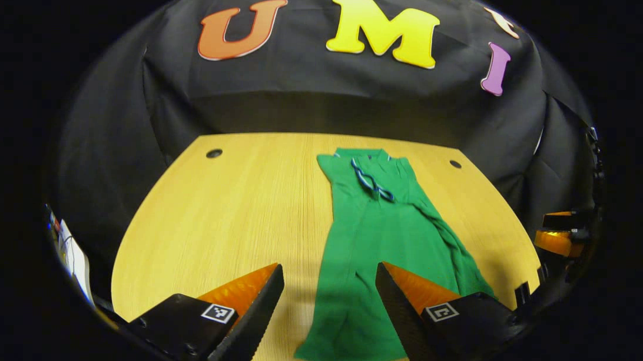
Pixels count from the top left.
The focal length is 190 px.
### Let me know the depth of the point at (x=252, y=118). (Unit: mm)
556 mm.

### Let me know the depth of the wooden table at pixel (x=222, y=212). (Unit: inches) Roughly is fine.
13 in.

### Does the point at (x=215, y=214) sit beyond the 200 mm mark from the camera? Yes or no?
Yes.

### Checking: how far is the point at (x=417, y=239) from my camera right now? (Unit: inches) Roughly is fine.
12 in.

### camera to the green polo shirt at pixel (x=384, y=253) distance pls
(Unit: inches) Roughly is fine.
11 in.

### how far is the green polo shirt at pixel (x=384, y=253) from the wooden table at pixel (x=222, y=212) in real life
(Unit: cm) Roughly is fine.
32 cm.

